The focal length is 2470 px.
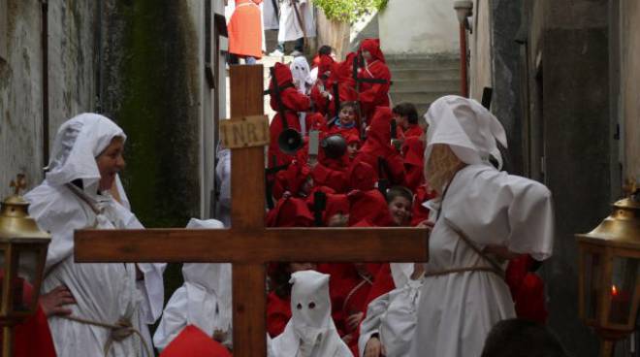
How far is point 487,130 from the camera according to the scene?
11.4m

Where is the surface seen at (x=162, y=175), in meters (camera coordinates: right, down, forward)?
(-1.31, -0.03, 20.60)

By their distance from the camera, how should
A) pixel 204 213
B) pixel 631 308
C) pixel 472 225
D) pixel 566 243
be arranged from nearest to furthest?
pixel 631 308
pixel 472 225
pixel 566 243
pixel 204 213

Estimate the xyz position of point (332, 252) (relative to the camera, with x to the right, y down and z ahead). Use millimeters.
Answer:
(45, 276, 9174)

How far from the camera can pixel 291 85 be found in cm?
3257

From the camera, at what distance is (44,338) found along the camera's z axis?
9.49 metres

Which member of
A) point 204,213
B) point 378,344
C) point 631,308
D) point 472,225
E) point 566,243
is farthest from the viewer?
point 204,213

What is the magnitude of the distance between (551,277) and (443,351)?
798 cm

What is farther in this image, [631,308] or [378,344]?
[378,344]

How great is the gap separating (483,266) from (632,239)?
8.88 feet

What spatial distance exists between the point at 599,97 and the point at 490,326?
25.3 ft

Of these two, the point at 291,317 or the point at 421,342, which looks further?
the point at 291,317

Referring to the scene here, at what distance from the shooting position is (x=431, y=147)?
37.1ft

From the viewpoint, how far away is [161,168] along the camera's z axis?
20.6 metres

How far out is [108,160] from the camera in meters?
12.3

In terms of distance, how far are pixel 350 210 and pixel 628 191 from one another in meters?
12.7

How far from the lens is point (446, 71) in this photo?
137 feet

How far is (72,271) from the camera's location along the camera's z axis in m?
11.9

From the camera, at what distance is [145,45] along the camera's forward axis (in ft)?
67.5

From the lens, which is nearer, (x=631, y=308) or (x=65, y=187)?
(x=631, y=308)

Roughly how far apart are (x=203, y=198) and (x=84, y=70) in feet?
10.6

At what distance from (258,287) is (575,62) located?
9750mm

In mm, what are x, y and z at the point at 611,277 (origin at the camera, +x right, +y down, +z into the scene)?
(991, 338, 8396)
